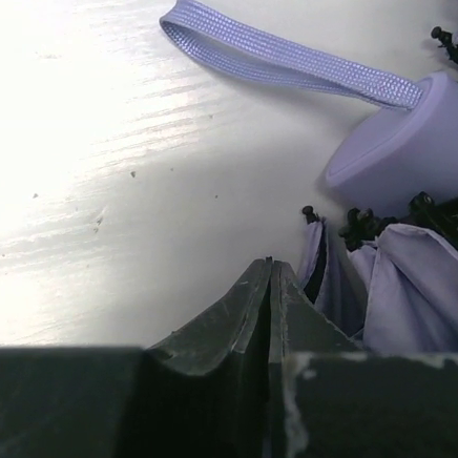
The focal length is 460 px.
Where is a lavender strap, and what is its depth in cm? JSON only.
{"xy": [247, 54], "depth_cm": 14.2}
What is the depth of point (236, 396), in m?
0.07
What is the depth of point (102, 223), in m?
0.14
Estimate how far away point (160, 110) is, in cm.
14.0
